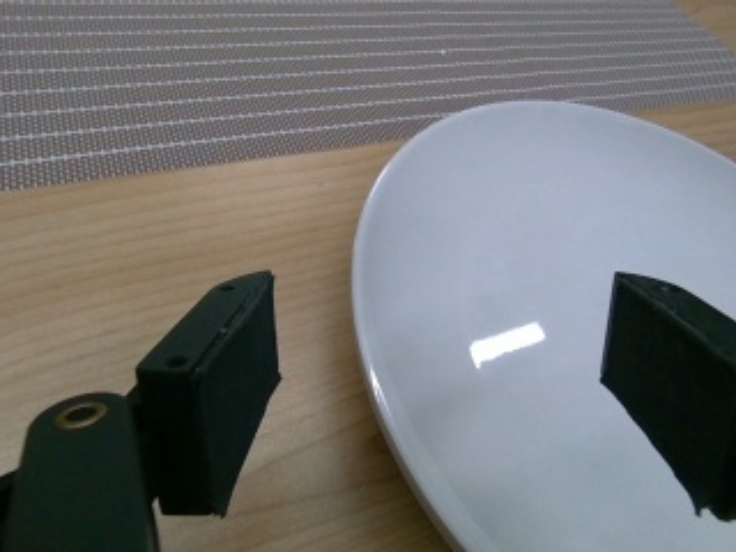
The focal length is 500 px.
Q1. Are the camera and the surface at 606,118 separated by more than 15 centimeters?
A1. Yes.

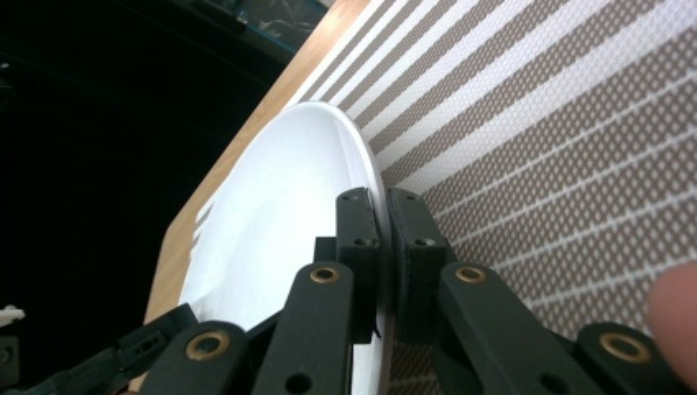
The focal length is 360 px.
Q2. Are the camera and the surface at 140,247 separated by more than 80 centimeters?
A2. Yes.

